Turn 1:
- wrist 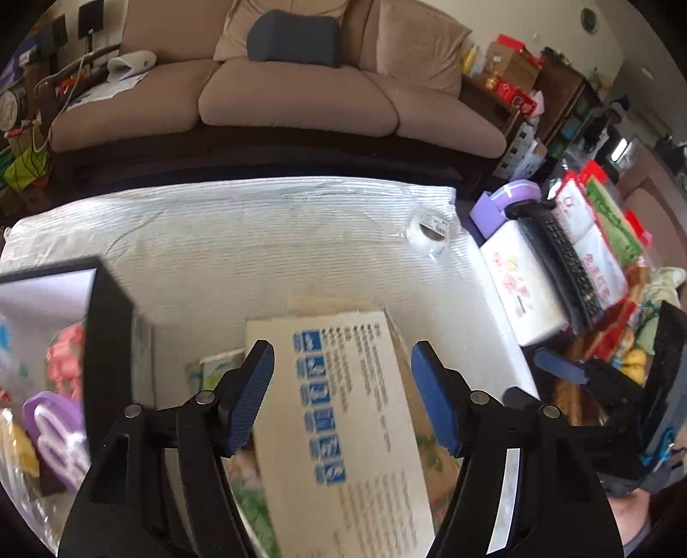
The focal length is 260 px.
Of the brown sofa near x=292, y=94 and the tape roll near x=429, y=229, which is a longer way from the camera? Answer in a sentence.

In terms of distance to the camera, between the brown sofa near x=292, y=94 and the tape roll near x=429, y=229 the larger belongs to the brown sofa.

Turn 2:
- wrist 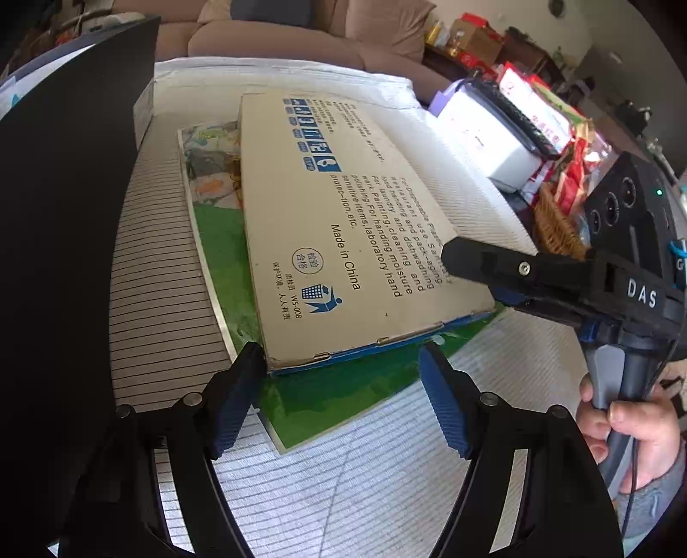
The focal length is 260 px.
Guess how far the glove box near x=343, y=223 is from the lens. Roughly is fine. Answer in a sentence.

Measured from the camera, the glove box near x=343, y=223 is 6 inches away.

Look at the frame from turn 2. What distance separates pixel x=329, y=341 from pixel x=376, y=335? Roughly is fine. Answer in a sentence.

Taking depth into account, pixel x=329, y=341 and pixel x=376, y=335 are 1 inch apart.

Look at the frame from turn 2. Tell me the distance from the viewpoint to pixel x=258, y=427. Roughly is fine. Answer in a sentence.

In camera coordinates, pixel x=258, y=427 has a depth of 4 inches.

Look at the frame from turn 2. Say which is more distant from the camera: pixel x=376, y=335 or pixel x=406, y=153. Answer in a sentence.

In terms of distance to the camera, between pixel x=376, y=335 and pixel x=406, y=153 the larger belongs to pixel x=406, y=153.

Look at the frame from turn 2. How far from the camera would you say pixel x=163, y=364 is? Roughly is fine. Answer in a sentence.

Relative to the camera, pixel x=163, y=364 sits at a depth of 4 inches.

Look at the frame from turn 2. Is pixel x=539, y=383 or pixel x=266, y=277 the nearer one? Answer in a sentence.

Checking pixel x=539, y=383 against pixel x=266, y=277, the one with less depth is pixel x=266, y=277.

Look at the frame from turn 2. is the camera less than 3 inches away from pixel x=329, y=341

no

